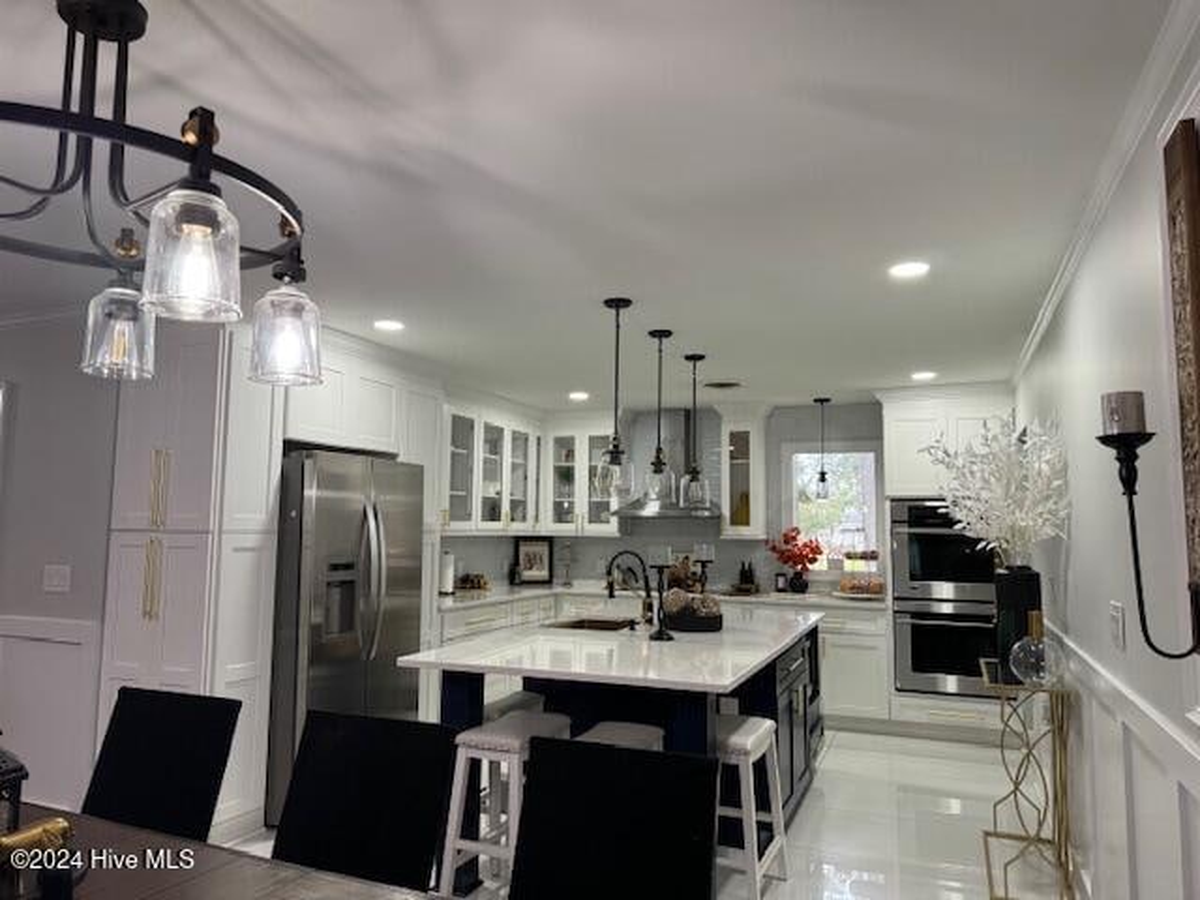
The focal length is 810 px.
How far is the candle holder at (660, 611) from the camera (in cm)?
381.2
